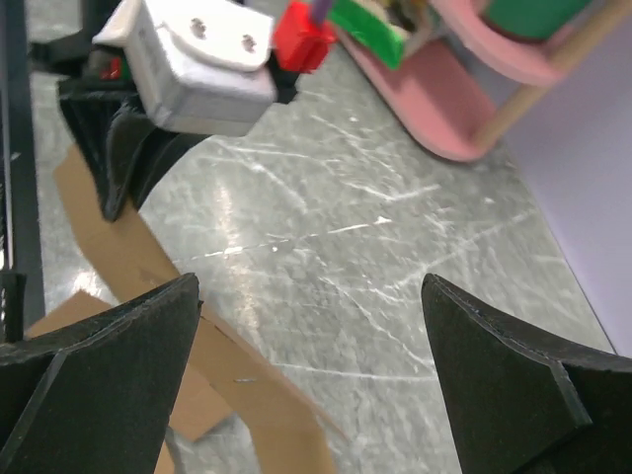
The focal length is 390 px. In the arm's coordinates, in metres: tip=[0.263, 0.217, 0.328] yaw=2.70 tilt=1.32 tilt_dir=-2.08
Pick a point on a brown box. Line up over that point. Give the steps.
Brown box: pixel (123, 251)
Where the gripper would land: (247, 370)
Error right in the picture ≈ -0.105 m
Error up in the picture ≈ 0.058 m
Picture right, in the arm's axes = (cos(yaw), sin(yaw)) = (cos(2.70), sin(2.70)) = (-0.904, 0.427)
Picture up, in the arm's axes = (-sin(yaw), cos(yaw)) = (-0.427, -0.904)
Move = error right × picture right + error up × picture up = -0.105 × (-0.904, 0.427) + 0.058 × (-0.427, -0.904) = (0.070, -0.097) m
Target = tip + move = (0.263, 0.217) + (0.070, -0.097) = (0.333, 0.120) m
Length of the move = √(0.070² + (-0.097)²) = 0.120 m
Lined up before the move (within 0.02 m)? 0.120 ≥ 0.02, so no
